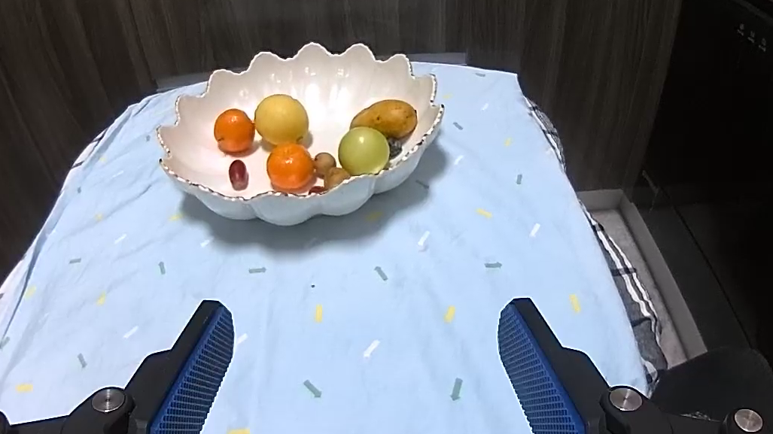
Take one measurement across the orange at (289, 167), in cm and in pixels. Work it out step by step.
Real size ~ 4.5 cm
Endpoints: (266, 167), (314, 167)
Size in pixels = 314 - 266 = 48 px
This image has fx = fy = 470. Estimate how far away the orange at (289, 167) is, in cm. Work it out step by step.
Distance = focal length * real size / size in pixels = 470 * 4.5 / 48 = 44.1 cm
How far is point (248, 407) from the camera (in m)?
0.276
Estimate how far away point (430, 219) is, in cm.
40.4
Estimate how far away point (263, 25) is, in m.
0.752
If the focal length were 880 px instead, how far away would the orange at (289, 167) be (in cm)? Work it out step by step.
Distance = focal length * real size / size in pixels = 880 * 4.5 / 48 = 82.5 cm
